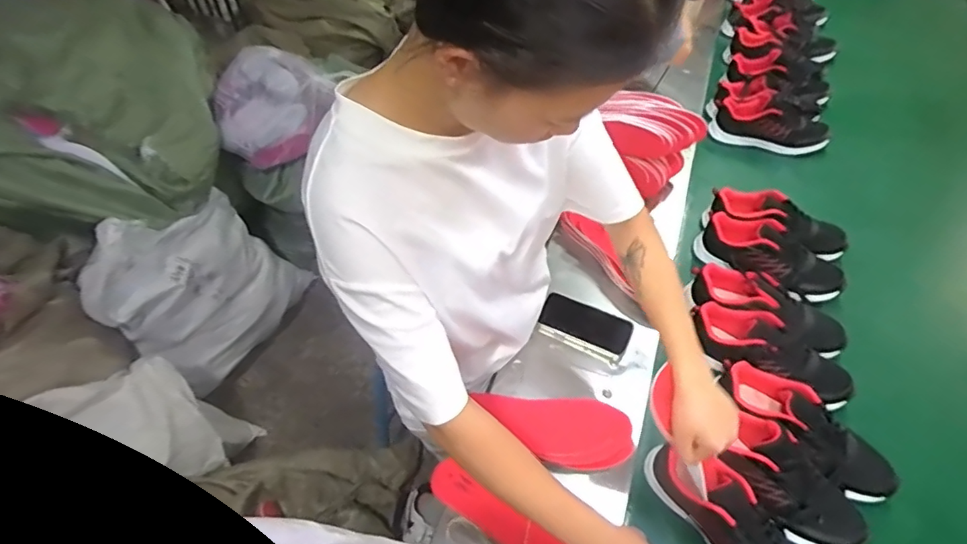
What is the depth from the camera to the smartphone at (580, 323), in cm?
94.8
